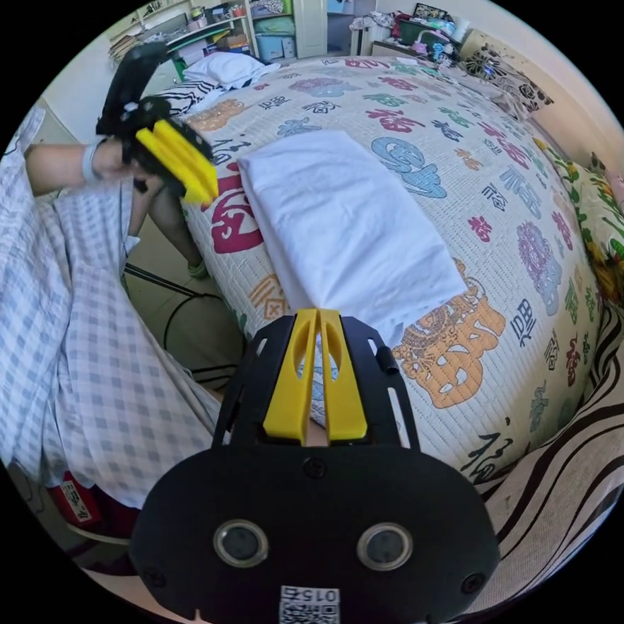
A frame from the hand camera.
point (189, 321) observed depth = 35.1 inches
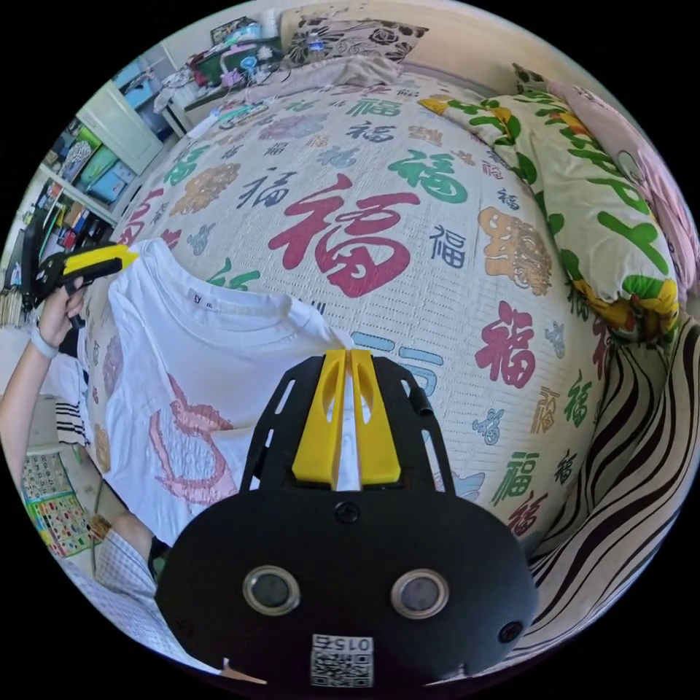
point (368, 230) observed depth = 11.3 inches
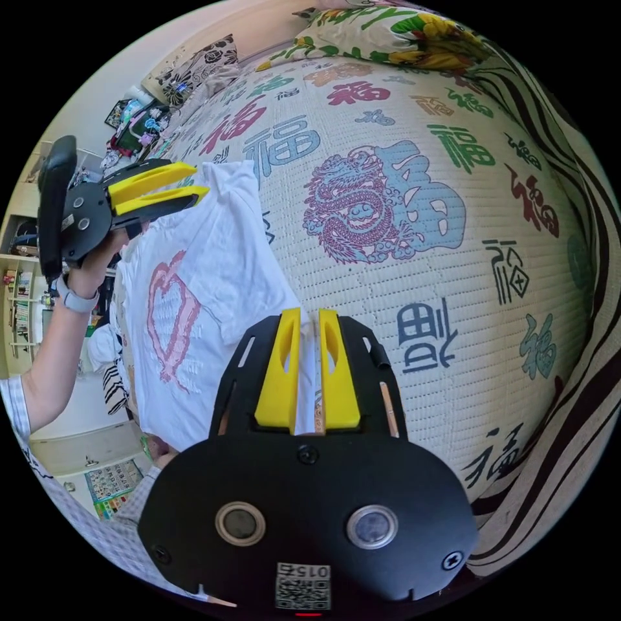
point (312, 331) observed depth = 8.2 inches
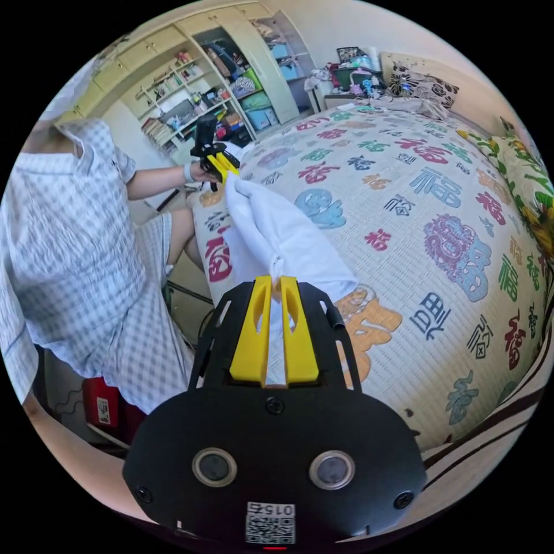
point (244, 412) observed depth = 1.6 inches
